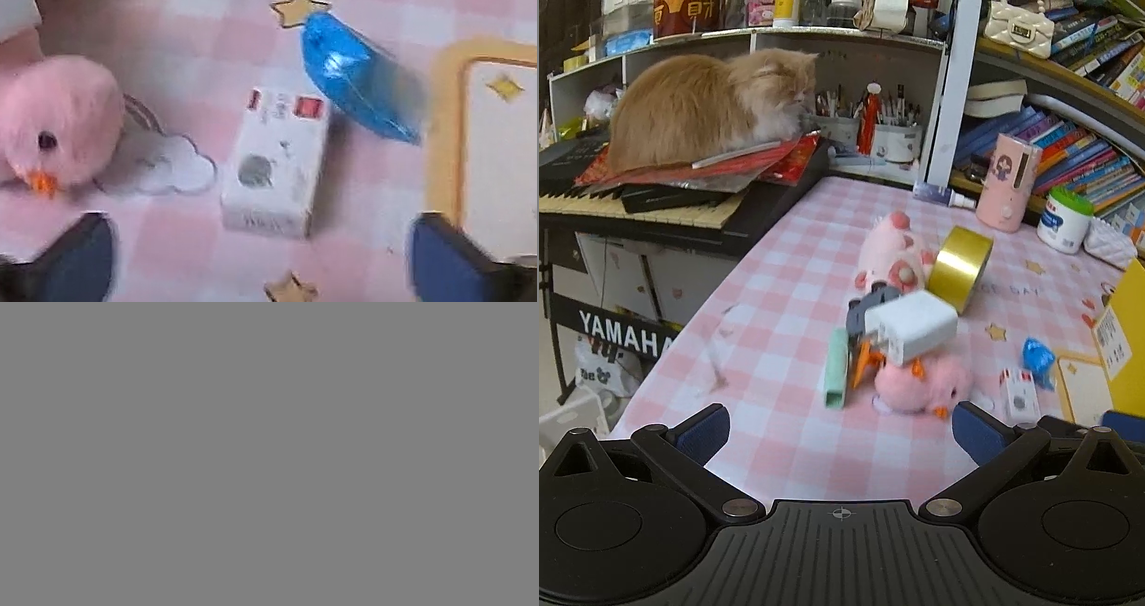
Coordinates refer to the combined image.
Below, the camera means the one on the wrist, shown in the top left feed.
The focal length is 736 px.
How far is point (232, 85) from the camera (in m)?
0.300
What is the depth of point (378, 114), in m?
0.270
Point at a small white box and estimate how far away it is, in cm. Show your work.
Location: (277, 163)
Endpoints: (230, 153), (323, 171)
Apparent span = √((323 - 230)² + (171 - 153)²) = 95 px
Real span ≈ 3.3 cm
Distance = focal length × real span / apparent span = 736 × 3.3 / 95 = 25.6 cm
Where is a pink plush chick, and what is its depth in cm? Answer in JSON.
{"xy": [30, 123], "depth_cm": 23.6}
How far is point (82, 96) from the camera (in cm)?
24.3
